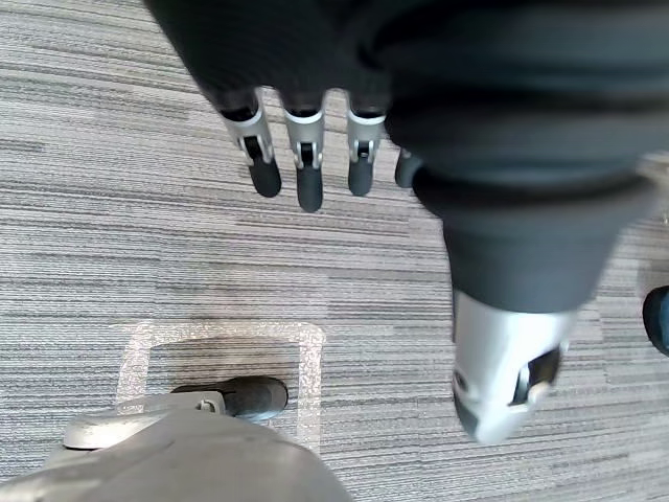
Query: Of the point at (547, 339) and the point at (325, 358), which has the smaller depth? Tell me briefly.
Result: Should be the point at (547, 339).
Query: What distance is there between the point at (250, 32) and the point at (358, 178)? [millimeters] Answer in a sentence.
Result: I get 115 millimeters.
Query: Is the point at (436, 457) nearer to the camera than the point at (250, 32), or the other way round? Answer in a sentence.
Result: The point at (250, 32) sits closer.
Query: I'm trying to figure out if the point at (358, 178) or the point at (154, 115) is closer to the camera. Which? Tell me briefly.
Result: The point at (358, 178), I think.
